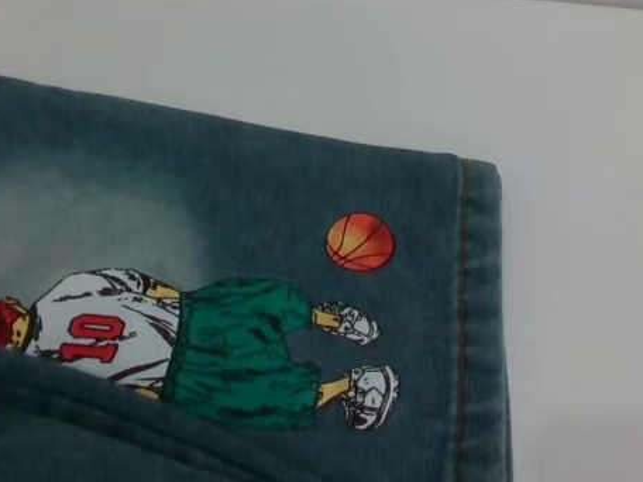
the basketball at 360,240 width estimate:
2.6 cm.
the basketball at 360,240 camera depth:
34.9 cm.
